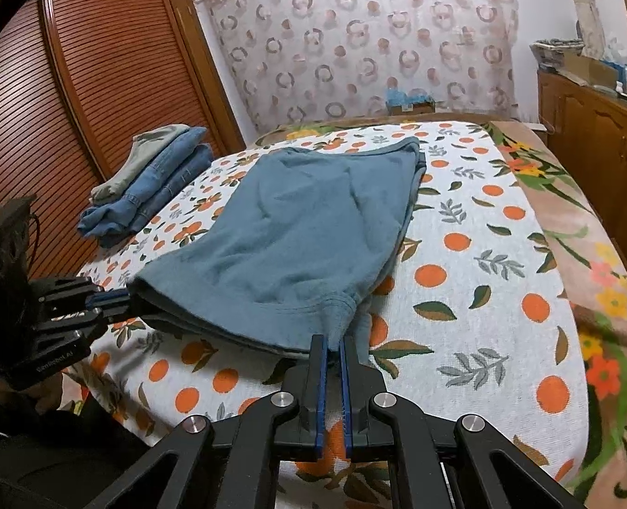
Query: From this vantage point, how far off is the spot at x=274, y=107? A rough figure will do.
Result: ~2.21 m.
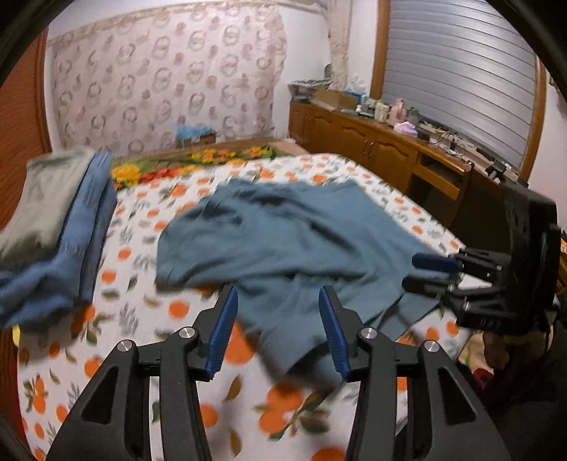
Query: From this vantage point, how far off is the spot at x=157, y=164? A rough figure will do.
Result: ~1.08 m.
